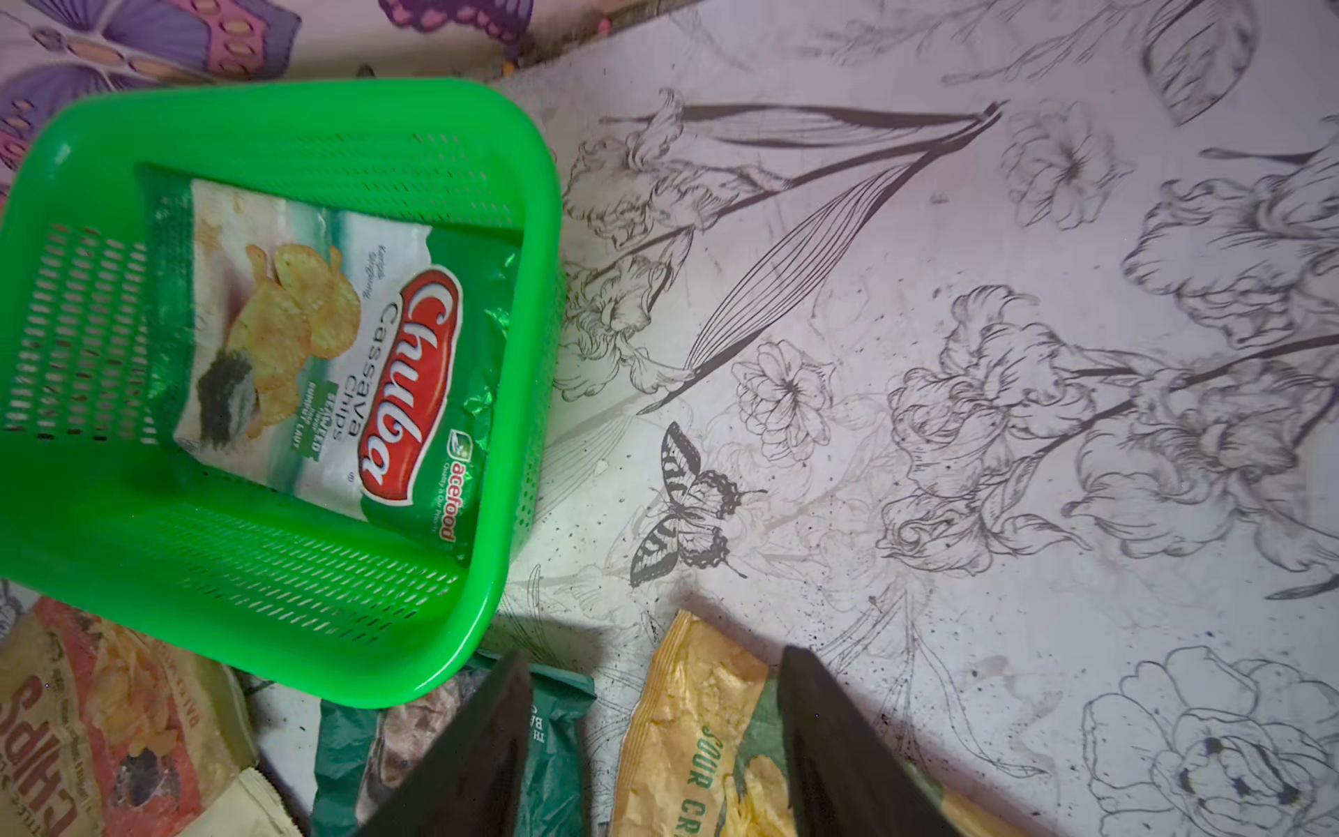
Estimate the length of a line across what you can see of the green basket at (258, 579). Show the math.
Actual span ≈ 26.9 cm
Edges: (282, 84), (282, 682)
Span in the image = 682 − 84 = 598 px
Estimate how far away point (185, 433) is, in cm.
33.1
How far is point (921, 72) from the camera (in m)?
0.261
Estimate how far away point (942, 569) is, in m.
0.237
